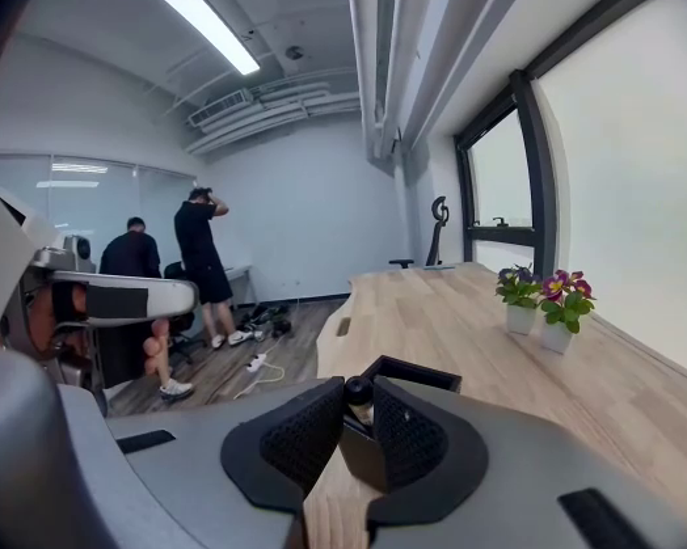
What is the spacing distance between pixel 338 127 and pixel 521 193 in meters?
2.559

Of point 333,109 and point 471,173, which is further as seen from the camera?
point 333,109

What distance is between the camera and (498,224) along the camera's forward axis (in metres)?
1.145

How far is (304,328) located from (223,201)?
8.272 feet

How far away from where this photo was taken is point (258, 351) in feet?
6.093

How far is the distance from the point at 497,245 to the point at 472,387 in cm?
136.7

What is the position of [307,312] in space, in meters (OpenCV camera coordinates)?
(-0.515, 0.538, 2.769)

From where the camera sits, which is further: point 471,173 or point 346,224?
point 346,224

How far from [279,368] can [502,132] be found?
7.802 feet

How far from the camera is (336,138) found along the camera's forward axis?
254.6 cm

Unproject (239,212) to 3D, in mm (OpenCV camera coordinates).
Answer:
(-1697, -1003, 2993)

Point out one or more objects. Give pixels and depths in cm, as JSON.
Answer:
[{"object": "pen holder", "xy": [417, 375], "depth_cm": 17.0}]

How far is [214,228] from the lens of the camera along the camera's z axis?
10.184 feet

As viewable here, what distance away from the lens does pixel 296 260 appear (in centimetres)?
304.9

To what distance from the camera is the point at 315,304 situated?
305.0 cm

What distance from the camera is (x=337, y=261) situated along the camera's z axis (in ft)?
9.706

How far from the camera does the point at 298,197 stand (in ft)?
9.252

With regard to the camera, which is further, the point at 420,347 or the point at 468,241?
the point at 468,241
